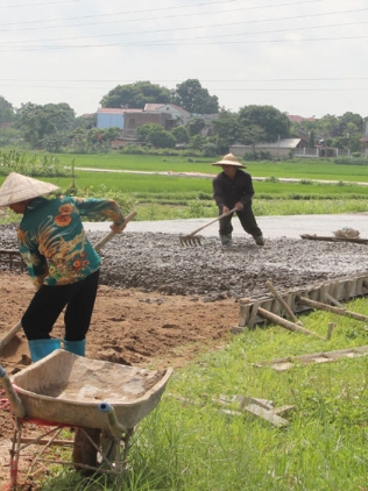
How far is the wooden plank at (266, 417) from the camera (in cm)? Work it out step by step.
Edge pixels: (247, 404), (287, 425)
Physical size ≈ 26.0 cm
Apparent size = √((287 - 247)² + (425 - 404)²) = 45 px
Focal length ≈ 920 px
Depth = focal length · physical size / apparent size = 920 · 26.0 / 45 = 531.6 cm
